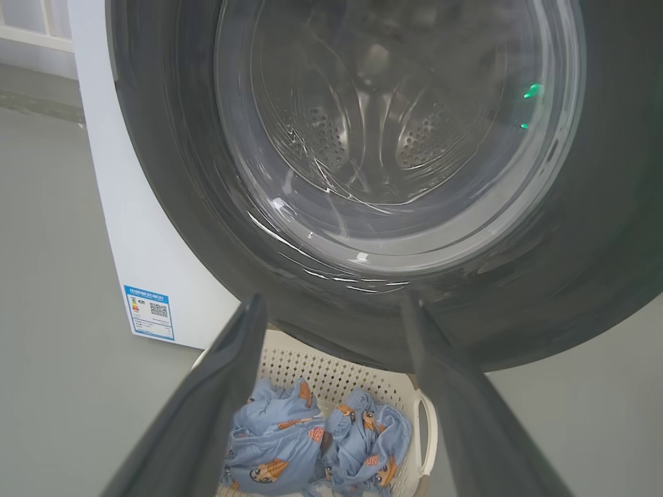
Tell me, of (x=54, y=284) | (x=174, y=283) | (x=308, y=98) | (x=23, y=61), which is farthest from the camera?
(x=23, y=61)

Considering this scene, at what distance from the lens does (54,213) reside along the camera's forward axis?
76.7cm

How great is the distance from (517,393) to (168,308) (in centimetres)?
63.8

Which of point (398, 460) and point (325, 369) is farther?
point (325, 369)

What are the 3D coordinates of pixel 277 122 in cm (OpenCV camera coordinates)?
(-5.8, -13.6, 36.8)

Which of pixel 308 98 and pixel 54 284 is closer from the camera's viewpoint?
pixel 308 98

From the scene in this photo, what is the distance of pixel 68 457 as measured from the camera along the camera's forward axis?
1.404 ft

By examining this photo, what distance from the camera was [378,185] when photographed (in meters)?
0.40

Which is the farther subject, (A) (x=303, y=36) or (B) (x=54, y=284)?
(B) (x=54, y=284)

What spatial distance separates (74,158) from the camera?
3.170 feet

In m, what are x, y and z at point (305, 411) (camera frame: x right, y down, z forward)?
(-0.032, 0.205, 0.434)

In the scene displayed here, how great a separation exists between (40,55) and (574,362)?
1784 millimetres

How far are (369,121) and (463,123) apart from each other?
99 millimetres

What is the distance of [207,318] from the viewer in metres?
0.52

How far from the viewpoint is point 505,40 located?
285 mm

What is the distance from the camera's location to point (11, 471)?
0.40 m

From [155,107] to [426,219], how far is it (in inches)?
11.77

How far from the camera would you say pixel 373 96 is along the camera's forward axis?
35.0 centimetres

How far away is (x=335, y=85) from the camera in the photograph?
346mm

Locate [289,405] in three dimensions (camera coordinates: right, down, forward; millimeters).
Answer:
(-51, 194, 426)

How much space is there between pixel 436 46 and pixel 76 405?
0.63 m

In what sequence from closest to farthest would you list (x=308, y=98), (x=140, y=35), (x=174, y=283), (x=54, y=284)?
(x=140, y=35) → (x=308, y=98) → (x=174, y=283) → (x=54, y=284)

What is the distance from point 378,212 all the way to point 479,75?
17.6 cm
